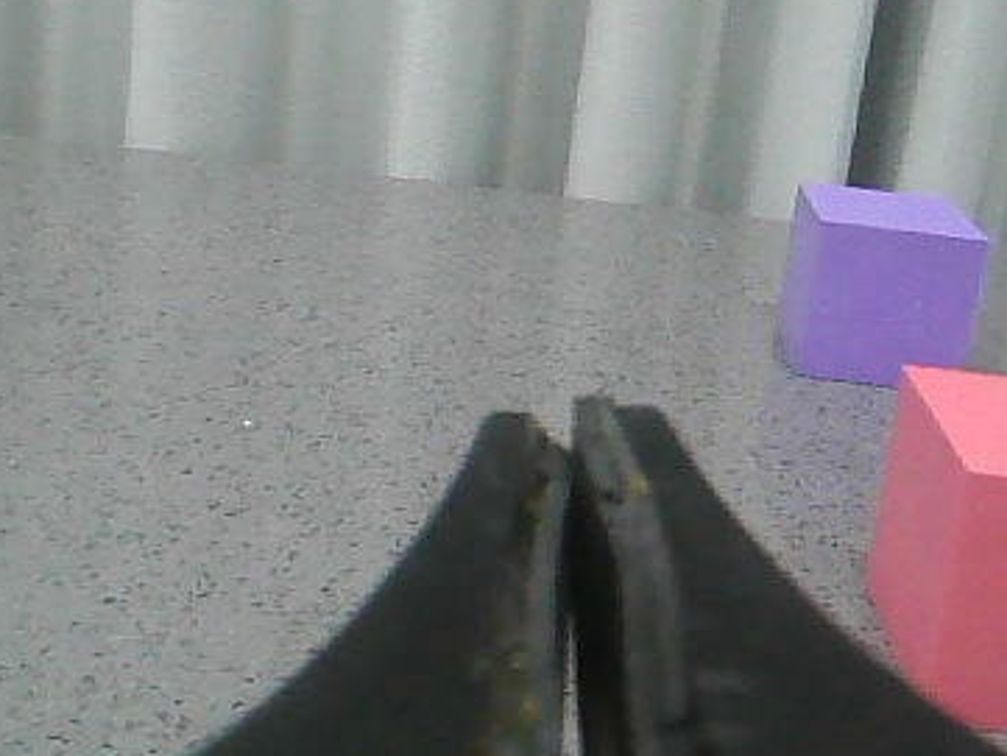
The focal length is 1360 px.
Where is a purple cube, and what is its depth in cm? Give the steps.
Position in the image: (882, 291)
Opposite edges: (868, 382), (897, 194)
Size in pixels = sqrt((897 - 868)^2 + (382 - 194)^2) = 190 px
True size ≈ 7.3 cm
Distance = focal length * true size / size in pixels = 1360 * 7.3 / 190 = 52.3 cm
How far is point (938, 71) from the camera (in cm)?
71.4
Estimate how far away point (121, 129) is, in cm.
73.8
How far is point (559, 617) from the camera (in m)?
0.099
